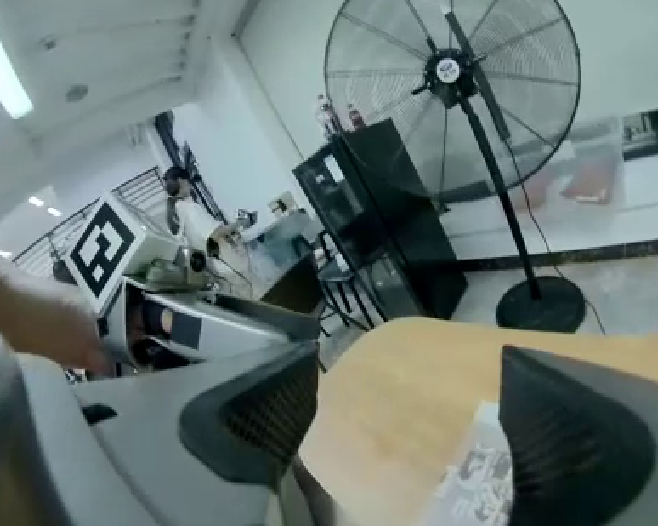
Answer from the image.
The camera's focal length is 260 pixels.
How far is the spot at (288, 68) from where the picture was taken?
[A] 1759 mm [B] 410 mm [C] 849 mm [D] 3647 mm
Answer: A
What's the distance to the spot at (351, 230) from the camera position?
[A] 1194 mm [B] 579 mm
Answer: A
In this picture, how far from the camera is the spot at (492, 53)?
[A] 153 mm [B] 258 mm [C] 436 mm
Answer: C
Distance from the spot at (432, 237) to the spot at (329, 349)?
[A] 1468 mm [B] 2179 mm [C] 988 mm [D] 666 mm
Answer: C
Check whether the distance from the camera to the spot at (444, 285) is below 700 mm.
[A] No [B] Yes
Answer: A
